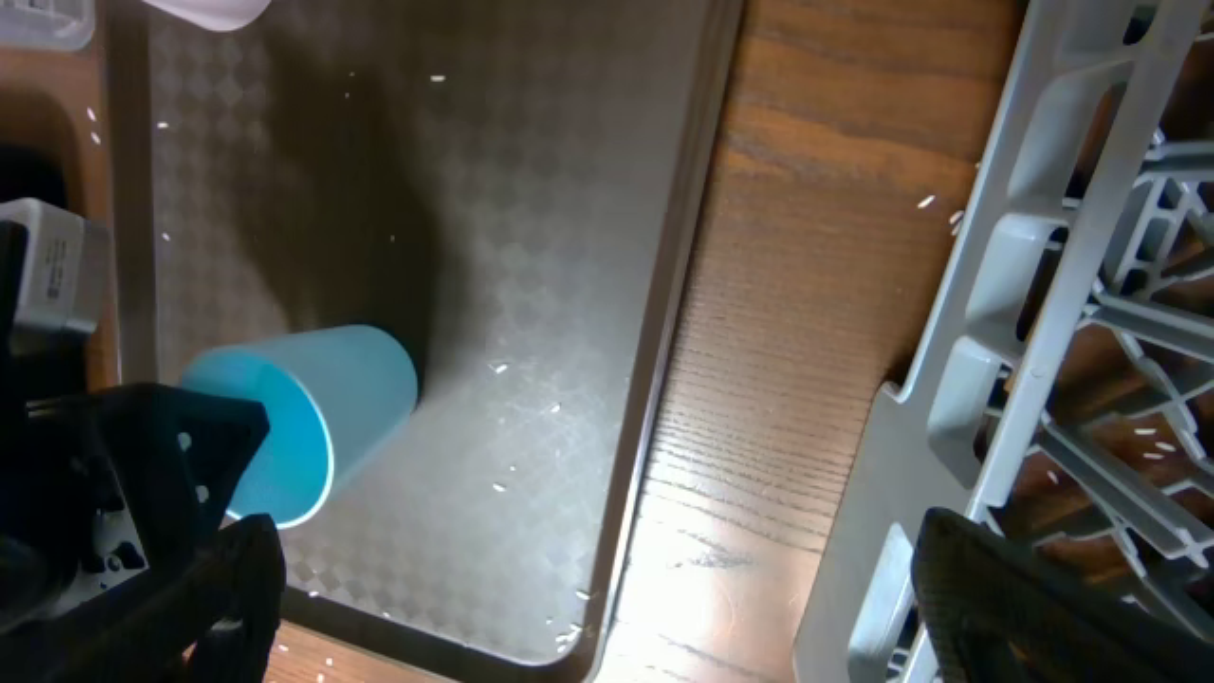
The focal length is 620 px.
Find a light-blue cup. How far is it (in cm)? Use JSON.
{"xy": [331, 378], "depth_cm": 24.9}
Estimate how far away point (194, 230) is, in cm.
32.5
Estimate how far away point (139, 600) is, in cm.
6.7
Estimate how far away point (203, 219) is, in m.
0.322
